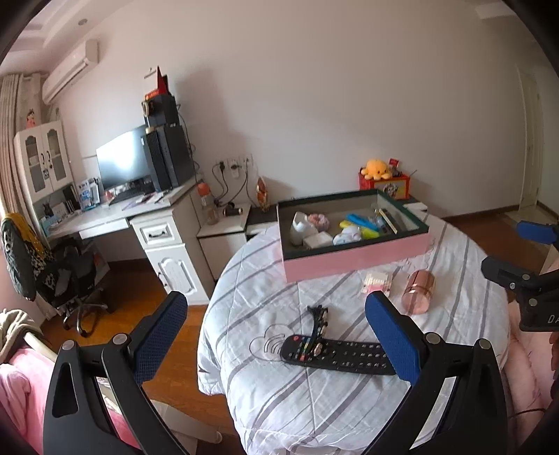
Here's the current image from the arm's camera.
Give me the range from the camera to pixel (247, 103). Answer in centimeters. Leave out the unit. 120.4
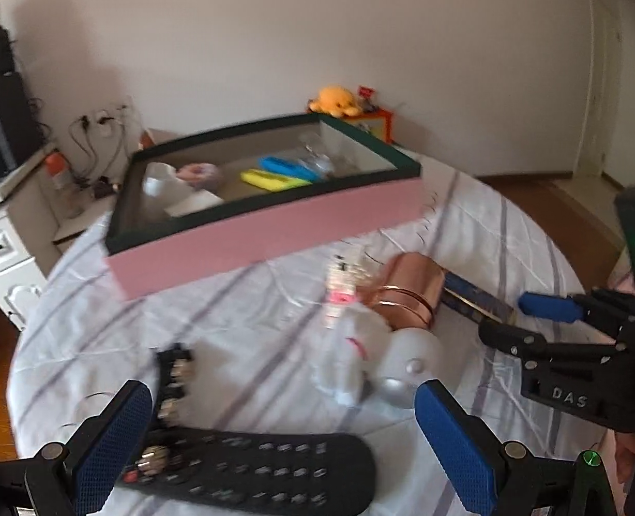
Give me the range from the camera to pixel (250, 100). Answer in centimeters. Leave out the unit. 119.7
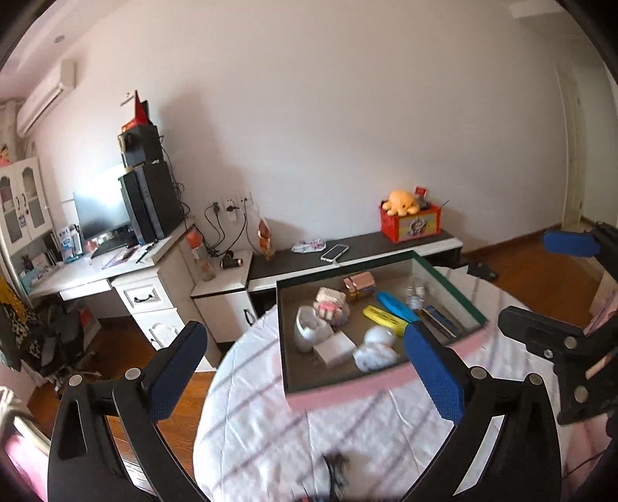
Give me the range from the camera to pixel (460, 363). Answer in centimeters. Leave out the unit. 6.8
